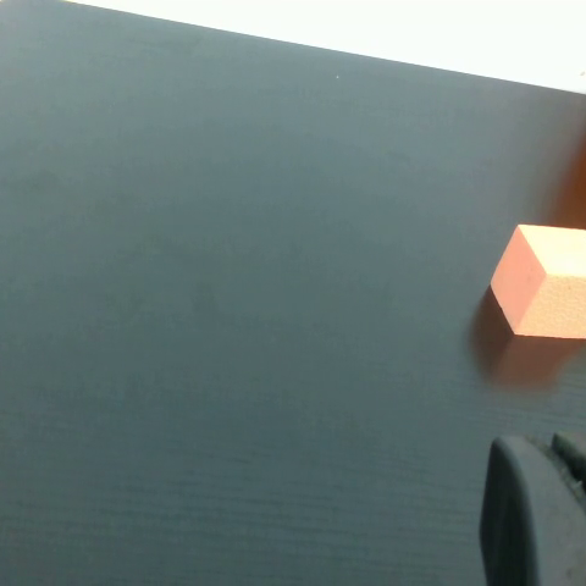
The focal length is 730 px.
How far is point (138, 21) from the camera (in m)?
0.55
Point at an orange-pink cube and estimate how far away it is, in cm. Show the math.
Position in the image: (551, 281)
Endpoints: (550, 337), (561, 227)
Span in pixels = sqrt((561 - 550)^2 + (337 - 227)^2) = 111 px
Actual span ≈ 5.2 cm
Distance = focal length * actual span / span in pixels = 730 * 5.2 / 111 = 34.2 cm
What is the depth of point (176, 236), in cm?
35.8
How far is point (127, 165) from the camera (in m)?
0.40
